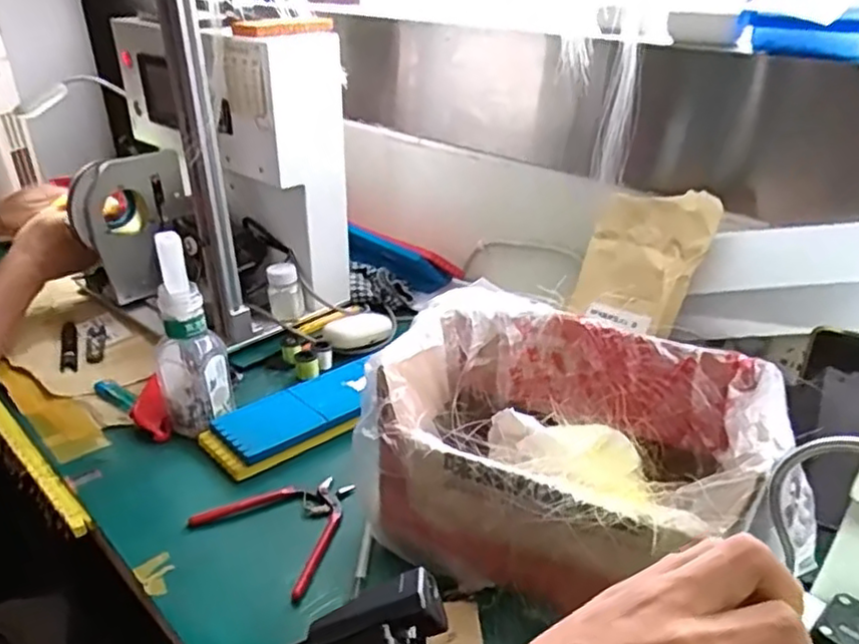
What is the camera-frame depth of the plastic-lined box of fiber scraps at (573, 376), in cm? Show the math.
Opposite edges: (366, 371), (766, 478)
True size across the line of sight ≈ 32.8 cm
Apparent size = √((766 − 366)² + (478 − 371)²) = 414 px
Focal length ≈ 680 px
Depth = focal length × true size / apparent size = 680 × 32.8 / 414 = 53.9 cm
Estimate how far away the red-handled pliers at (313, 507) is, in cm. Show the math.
Opposite edges: (190, 517), (303, 599)
True size across the line of sight ≈ 12.5 cm
Apparent size = √((303 − 190)² + (599 − 517)²) = 140 px
Depth = focal length × true size / apparent size = 680 × 12.5 / 140 = 60.7 cm
